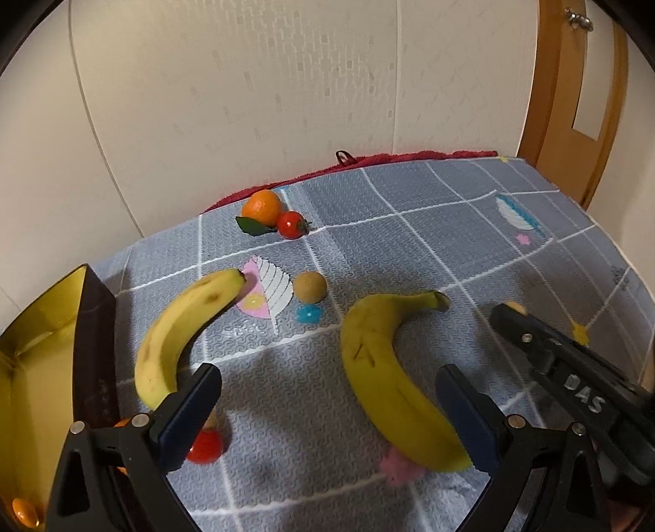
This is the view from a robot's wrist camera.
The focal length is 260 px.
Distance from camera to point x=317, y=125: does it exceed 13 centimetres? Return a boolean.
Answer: True
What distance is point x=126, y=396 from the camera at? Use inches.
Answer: 6 inches
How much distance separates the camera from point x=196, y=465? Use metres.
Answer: 0.11 metres
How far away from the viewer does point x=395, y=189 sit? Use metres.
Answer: 0.31 metres
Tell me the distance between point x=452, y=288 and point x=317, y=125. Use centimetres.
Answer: 26 centimetres
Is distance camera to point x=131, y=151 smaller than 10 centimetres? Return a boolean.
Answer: False
